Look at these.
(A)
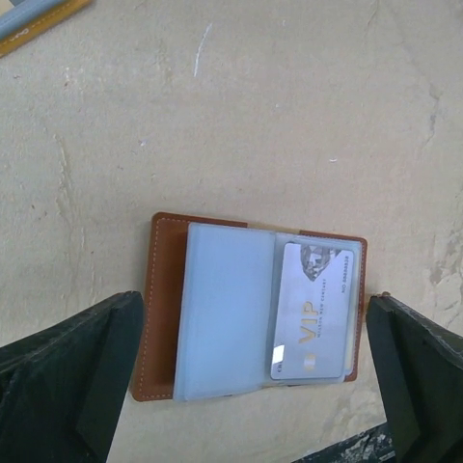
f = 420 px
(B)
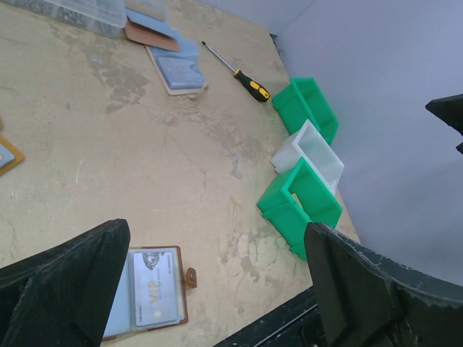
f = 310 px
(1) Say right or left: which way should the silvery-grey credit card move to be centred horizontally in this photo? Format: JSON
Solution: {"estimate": "right"}
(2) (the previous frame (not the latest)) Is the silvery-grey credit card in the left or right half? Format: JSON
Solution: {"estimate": "right"}
